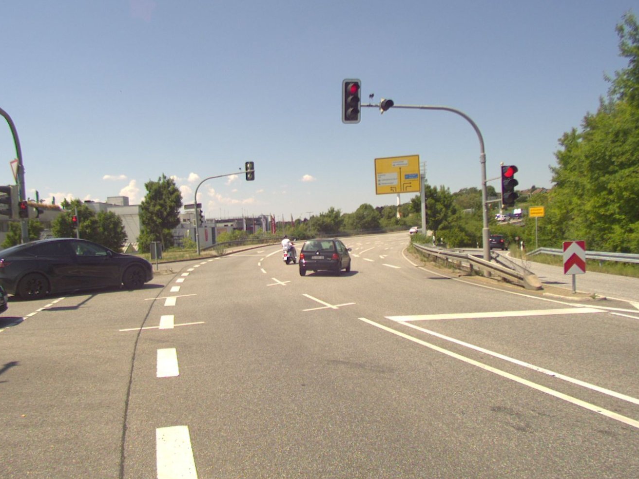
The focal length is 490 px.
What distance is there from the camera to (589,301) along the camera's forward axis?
11581 mm

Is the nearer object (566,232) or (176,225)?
(566,232)

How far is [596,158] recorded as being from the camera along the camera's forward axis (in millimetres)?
22884

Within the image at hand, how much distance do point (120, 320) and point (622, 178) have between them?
20645mm

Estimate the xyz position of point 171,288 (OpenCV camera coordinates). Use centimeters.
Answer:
(-510, 162, 1623)

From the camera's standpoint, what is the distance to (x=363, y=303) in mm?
11851

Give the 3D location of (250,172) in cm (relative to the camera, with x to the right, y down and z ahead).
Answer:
(-519, -485, 3612)

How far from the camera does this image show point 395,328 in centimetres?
830

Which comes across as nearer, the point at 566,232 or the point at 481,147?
the point at 481,147

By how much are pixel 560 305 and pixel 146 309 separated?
9308 mm

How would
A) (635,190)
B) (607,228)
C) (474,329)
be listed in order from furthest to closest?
1. (607,228)
2. (635,190)
3. (474,329)

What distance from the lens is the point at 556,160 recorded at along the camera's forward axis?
36679 mm

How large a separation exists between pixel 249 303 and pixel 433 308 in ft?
14.0

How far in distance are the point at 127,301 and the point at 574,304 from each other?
1090cm

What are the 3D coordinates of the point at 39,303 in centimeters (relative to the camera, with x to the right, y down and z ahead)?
(-764, 170, 1256)

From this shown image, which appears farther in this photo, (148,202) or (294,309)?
(148,202)

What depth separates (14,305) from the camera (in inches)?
471

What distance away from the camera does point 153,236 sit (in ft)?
188

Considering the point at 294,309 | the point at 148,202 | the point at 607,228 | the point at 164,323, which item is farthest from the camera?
the point at 148,202

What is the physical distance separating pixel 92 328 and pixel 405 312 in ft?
20.1

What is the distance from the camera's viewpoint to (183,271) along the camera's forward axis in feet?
83.3

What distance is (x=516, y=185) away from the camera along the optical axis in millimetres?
14879

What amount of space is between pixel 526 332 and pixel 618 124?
2299 centimetres
